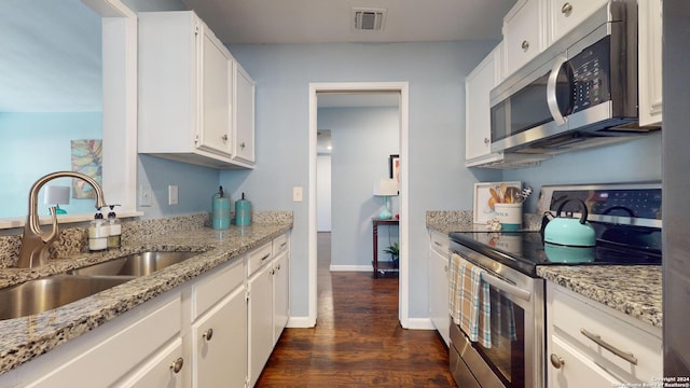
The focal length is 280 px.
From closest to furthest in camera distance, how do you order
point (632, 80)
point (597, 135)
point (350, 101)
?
point (632, 80) < point (597, 135) < point (350, 101)

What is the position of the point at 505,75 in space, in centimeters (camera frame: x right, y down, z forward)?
(97, -71, 170)

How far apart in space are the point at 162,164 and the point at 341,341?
5.67ft

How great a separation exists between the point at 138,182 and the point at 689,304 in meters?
1.98

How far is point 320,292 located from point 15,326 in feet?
9.19

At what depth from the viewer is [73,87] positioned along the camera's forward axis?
327 centimetres

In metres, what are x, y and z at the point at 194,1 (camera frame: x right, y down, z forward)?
(-1.02, -1.31, 1.91)

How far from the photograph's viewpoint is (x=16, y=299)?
83 cm

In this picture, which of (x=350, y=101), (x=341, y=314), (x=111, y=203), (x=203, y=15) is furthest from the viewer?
(x=350, y=101)

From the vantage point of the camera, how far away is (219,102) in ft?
5.81

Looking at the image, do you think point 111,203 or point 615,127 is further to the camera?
point 111,203

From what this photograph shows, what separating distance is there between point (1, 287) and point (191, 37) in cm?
132

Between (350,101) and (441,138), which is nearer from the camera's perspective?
(441,138)

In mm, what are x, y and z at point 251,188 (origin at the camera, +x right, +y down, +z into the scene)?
(-795, -51, 2396)

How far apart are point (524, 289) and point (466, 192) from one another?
144cm

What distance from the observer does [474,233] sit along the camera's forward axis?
171cm

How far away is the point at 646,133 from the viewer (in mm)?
1176

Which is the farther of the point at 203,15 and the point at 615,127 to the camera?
the point at 203,15

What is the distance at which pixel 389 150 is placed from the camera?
164 inches

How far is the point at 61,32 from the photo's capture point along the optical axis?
223 cm

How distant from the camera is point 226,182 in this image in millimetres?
2414

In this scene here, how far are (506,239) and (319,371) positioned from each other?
4.46ft

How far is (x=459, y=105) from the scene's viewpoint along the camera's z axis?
92.9 inches
